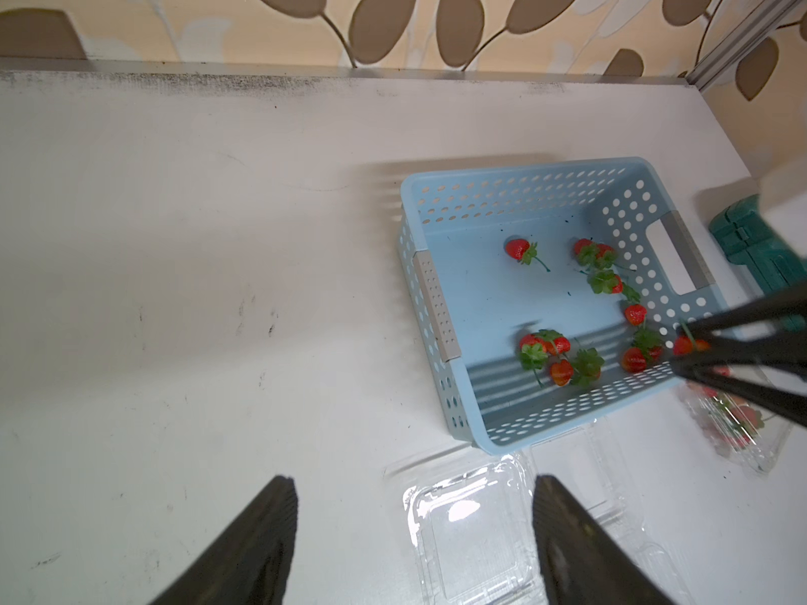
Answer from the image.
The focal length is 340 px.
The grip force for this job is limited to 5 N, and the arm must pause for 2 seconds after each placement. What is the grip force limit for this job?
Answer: The grip force limit for this job is 5 N.
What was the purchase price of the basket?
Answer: The purchase price of the basket cannot be determined from the photo.
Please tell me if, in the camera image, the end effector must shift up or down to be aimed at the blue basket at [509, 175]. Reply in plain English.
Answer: Seen from the hand camera, aiming at the blue basket at [509, 175] calls for a shift up.
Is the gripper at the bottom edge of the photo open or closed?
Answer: The gripper at the bottom edge is open.
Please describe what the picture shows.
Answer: The picture shows a light blue perforated basket containing small red strawberry-like items with green leaves on a white surface, with clear plastic containers nearby, dark gripper fingers at the bottom and right edges, and a leaf-patterned backdrop.
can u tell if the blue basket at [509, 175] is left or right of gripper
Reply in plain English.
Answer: To reach the blue basket at [509, 175], the hand has to go right.
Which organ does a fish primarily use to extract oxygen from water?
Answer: Its gills.
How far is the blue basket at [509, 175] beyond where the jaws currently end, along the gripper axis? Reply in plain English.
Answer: Measured along the approach axis, the fingertips are short of the blue basket at [509, 175] by 27.2 cm.
